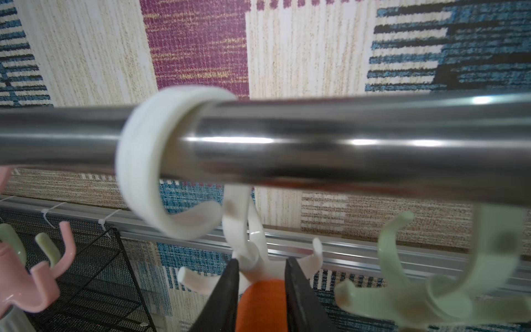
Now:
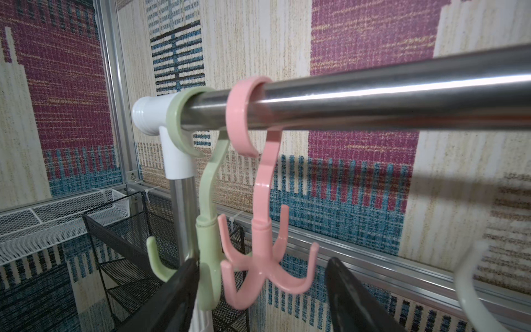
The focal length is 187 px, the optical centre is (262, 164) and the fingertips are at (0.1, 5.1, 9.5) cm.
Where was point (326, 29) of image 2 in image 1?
[157, 18]
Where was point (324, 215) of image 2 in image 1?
[198, 200]
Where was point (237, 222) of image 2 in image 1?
[109, 223]
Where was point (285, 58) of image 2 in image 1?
[124, 45]
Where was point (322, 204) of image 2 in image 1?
[194, 191]
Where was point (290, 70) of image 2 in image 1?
[133, 60]
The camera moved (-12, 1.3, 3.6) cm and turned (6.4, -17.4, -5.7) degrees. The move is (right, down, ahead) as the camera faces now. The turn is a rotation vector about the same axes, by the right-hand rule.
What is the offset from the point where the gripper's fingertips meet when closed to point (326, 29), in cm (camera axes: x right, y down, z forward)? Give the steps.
In image 1: (157, 18)
Lens distortion: small
Corrected for the turn = (157, 18) rotated by (-6.4, 17.4, 5.7) degrees = (238, 55)
Disparity in x = 238 - 326 = -88 px
Pixels from centre = 238 - 262 = -24 px
Depth = (focal length * move right - pixels from centre * move ahead) / disparity = (187 * (-12) - (-24) * 3.6) / (-88) = (-2244 - (-86.4)) / (-88) = -2157.6 / (-88) = 24.5 cm
Right of the camera ~ 8.4 cm
Down from the camera ~ -16.6 cm
Offset = (right, down, depth) - fingertips = (8.4, -16.6, 24.5) - (0.1, 5.1, 9.5) = (8.3, -21.7, 15.0) cm
Is that point where the fingertips would close? no
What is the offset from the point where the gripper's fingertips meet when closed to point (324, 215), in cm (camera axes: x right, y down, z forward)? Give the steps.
In image 1: (198, 200)
Lens distortion: small
Corrected for the turn = (198, 200) rotated by (-6.4, 17.4, 5.7) degrees = (252, 216)
Disparity in x = 252 - 324 = -72 px
Pixels from centre = 252 - 262 = -10 px
Depth = (focal length * move right - pixels from centre * move ahead) / disparity = (187 * (-12) - (-10) * 3.6) / (-72) = (-2244 - (-36)) / (-72) = -2208 / (-72) = 30.7 cm
Right of the camera ~ 10.2 cm
Down from the camera ~ 7.8 cm
Offset = (right, down, depth) - fingertips = (10.2, 7.8, 30.7) - (0.1, 5.1, 9.5) = (10.1, 2.7, 21.2) cm
Is that point where the fingertips would close? no
